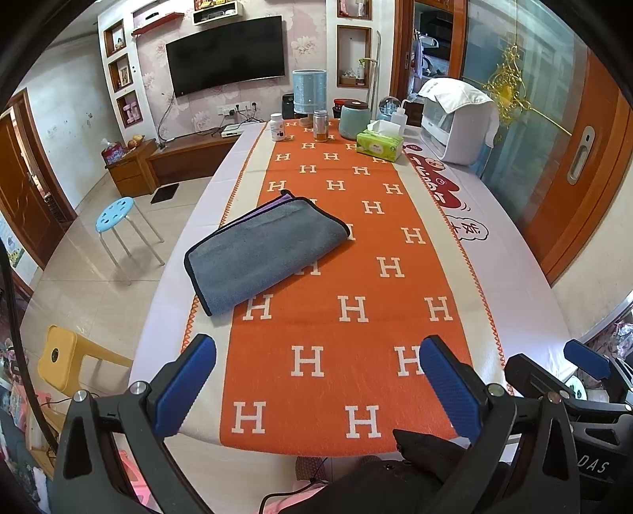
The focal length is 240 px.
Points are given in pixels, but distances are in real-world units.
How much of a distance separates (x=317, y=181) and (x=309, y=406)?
520mm

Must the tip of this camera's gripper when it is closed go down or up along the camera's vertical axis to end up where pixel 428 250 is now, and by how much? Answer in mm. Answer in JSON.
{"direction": "up", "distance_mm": 70}

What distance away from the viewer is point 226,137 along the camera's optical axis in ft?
6.04

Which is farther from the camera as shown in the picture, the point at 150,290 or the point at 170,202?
the point at 170,202

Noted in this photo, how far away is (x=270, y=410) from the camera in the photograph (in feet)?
0.92

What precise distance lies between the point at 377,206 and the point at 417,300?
0.25m

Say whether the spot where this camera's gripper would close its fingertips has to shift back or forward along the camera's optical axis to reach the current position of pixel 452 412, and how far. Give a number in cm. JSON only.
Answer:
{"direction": "back", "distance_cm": 5.9}

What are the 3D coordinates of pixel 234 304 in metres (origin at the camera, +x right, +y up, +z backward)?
(-0.129, -0.059, -0.372)

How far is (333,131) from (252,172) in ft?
1.37

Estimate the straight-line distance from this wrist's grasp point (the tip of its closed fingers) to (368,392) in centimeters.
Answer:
22.4

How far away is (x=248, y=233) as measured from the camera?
47.3cm

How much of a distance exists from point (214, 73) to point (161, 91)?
0.63 m

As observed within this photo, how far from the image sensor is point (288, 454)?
24.6 centimetres

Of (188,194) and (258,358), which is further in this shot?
(188,194)

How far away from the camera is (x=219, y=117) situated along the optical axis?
1.96 meters

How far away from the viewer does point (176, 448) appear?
29.23 inches

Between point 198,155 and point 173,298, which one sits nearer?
point 173,298

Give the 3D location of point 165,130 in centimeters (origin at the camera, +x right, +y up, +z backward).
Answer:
(-160.5, 147.9, -195.0)

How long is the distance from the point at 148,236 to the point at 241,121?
138.9 cm

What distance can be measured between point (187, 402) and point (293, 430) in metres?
0.25

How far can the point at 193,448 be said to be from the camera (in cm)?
75.8

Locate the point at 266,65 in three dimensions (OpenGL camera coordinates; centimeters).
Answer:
(-43.1, 177.6, -156.3)

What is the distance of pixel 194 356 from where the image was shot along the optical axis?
0.09 meters

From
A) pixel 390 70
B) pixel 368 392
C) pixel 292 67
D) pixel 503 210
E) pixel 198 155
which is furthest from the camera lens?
pixel 198 155

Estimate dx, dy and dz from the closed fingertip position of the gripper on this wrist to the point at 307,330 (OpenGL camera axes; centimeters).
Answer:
(-1.1, -5.9, -22.4)

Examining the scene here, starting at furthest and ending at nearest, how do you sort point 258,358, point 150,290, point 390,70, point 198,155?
1. point 198,155
2. point 390,70
3. point 150,290
4. point 258,358

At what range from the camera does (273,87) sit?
1783 millimetres
